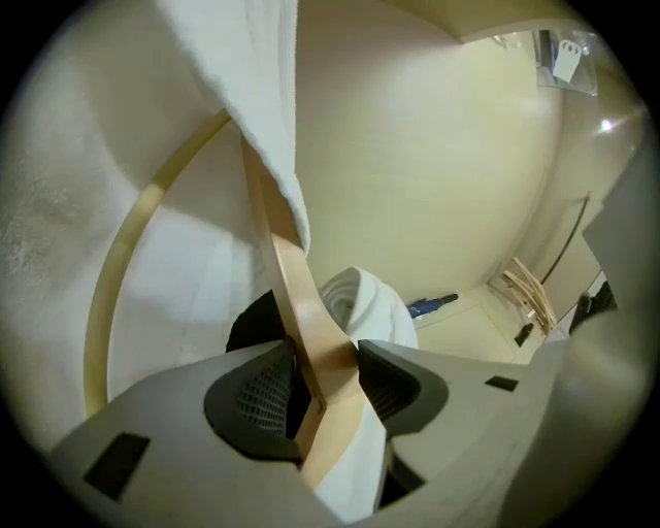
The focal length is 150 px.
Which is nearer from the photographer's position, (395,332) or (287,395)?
(287,395)

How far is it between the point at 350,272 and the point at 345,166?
0.191 meters

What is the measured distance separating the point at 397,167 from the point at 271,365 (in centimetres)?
35.9

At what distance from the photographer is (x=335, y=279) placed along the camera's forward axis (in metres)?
0.262

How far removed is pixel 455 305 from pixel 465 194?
610 millimetres

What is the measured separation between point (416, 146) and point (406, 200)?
0.117 m

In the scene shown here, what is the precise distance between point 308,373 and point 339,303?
0.140 metres

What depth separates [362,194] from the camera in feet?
0.966

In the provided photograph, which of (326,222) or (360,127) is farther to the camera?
(326,222)

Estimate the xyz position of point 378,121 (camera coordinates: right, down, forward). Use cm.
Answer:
(9.0, -24.9, 21.1)

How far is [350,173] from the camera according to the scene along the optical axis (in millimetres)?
265

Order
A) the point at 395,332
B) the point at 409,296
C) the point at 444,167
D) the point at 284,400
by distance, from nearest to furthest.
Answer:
the point at 284,400 < the point at 395,332 < the point at 444,167 < the point at 409,296

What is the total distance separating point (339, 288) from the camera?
9.42 inches

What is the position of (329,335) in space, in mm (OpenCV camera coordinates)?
(1, 51, 103)

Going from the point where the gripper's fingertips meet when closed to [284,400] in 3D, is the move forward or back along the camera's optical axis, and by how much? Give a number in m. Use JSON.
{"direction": "back", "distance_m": 0.025}

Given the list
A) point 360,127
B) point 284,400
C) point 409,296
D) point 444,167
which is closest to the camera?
point 284,400

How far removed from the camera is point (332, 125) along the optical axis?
20.8 centimetres

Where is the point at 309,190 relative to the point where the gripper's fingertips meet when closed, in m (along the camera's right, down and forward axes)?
(-0.041, -0.188, 0.162)

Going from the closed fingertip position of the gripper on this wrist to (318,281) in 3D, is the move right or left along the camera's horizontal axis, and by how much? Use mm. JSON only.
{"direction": "left", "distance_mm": 34}

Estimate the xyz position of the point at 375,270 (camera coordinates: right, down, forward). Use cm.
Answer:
(13.9, 2.3, 43.9)

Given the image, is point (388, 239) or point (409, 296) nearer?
point (388, 239)

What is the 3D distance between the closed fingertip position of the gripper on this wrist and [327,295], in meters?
0.149

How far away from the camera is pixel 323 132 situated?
214 millimetres

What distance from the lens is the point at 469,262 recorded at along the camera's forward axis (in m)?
0.550

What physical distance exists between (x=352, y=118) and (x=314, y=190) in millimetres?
145

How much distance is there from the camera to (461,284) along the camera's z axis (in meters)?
0.657

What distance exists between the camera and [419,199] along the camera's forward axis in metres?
0.322
